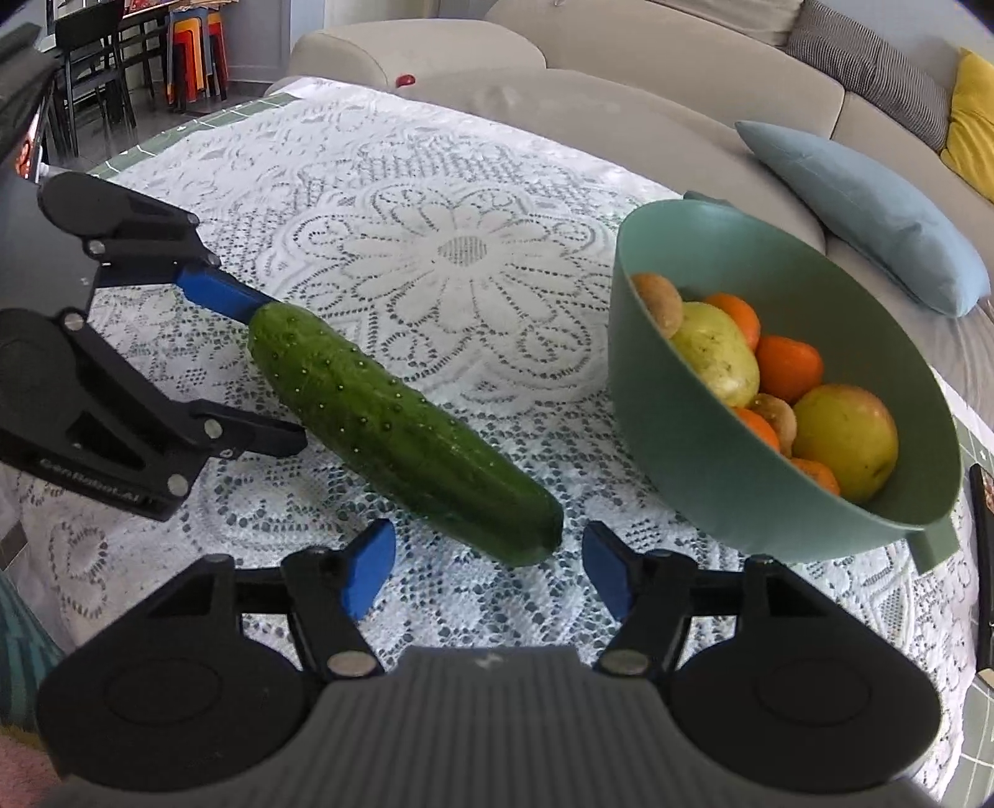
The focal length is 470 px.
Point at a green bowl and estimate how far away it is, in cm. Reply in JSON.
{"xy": [706, 461], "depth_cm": 13.6}
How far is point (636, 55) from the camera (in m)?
0.861
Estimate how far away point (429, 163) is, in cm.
37.8
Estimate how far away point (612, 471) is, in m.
0.199
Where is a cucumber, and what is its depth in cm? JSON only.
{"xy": [422, 459], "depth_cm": 14.2}
